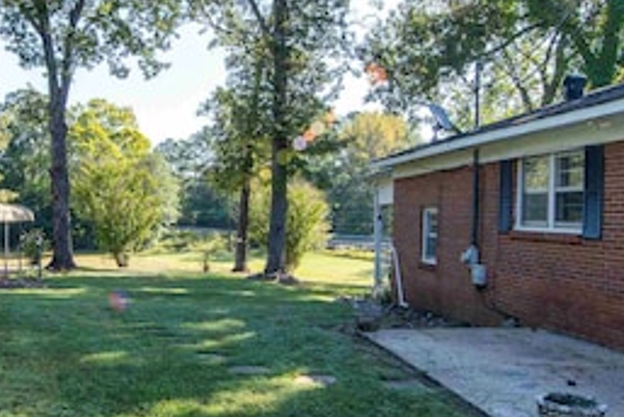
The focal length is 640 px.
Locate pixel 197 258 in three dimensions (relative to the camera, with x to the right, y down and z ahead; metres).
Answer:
(-6.11, 2.59, 32.66)

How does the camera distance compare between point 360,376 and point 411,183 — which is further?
point 411,183

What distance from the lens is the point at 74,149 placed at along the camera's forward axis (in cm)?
2906

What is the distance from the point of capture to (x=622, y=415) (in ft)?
16.2

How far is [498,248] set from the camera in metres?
9.71

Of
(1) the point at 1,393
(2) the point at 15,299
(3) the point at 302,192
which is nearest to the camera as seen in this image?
(1) the point at 1,393

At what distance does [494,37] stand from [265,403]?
16137 millimetres

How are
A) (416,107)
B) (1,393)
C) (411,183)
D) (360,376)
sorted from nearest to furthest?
(1,393), (360,376), (411,183), (416,107)

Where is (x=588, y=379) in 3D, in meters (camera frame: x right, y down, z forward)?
(2.28, 1.47, 5.98)

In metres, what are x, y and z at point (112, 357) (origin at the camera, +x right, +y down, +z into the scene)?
(-2.05, 1.52, 6.23)

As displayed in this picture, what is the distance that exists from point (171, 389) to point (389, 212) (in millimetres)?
10472

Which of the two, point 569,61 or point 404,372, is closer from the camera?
point 404,372

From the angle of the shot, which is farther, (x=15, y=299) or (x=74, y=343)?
(x=15, y=299)

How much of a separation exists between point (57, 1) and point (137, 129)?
36.8 feet

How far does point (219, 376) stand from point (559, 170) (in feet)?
17.5

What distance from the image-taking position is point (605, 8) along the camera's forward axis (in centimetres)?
1795

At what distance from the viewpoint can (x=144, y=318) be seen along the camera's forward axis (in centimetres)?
903

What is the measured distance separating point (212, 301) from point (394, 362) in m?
5.72

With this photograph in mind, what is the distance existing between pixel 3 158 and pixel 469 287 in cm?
4356

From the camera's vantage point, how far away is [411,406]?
499 centimetres

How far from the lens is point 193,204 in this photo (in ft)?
200

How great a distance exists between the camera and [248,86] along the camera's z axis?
20.5 m

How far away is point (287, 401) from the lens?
4.96 m
